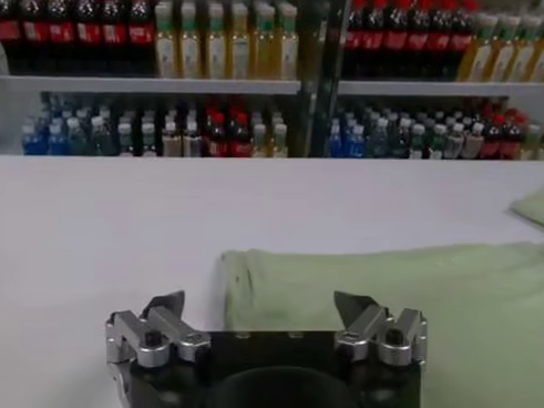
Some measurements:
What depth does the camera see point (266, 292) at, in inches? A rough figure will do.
That's 11in.
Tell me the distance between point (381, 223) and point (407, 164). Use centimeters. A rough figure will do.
Just about 16cm.
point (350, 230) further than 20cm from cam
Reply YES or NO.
YES
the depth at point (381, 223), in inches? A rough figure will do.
Estimated at 15in.
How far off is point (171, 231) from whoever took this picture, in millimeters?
Its depth is about 334mm.
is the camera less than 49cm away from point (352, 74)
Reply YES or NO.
NO
